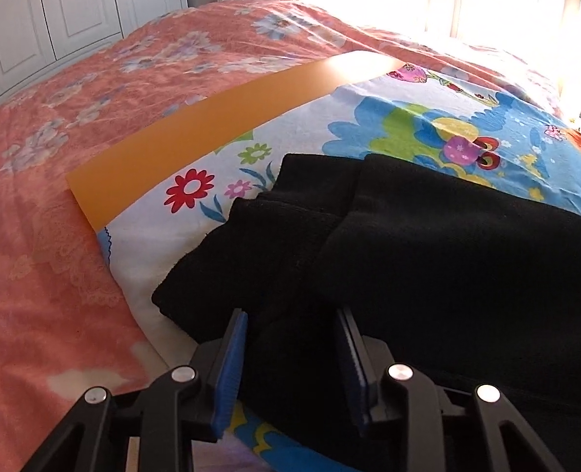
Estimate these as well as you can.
Q: Is the spot at pixel (417, 88) at less than 20 centimetres from the camera?
A: No.
Q: Which one is deeper in the image, the spot at pixel (124, 127) or the spot at pixel (343, 207)?
A: The spot at pixel (124, 127).
Q: Which of the spot at pixel (336, 414) and the spot at pixel (405, 275) is at the front, depth-wise?
A: The spot at pixel (336, 414).
Q: Which is closest to the camera between the spot at pixel (340, 49) and the spot at pixel (407, 235)?
A: The spot at pixel (407, 235).
Q: Work out how far the spot at pixel (343, 207) is from the spot at pixel (336, 414). Say it as you would aloud.
A: Ten centimetres.
Q: I'm wondering how far the spot at pixel (405, 275) is from the spot at pixel (124, 127). Say it as you would aloud.
A: Forty-one centimetres.
Q: Calculate the distance from the spot at pixel (340, 49) to the spot at pixel (417, 88). Say it as you would aloud.
A: Twenty-seven centimetres.
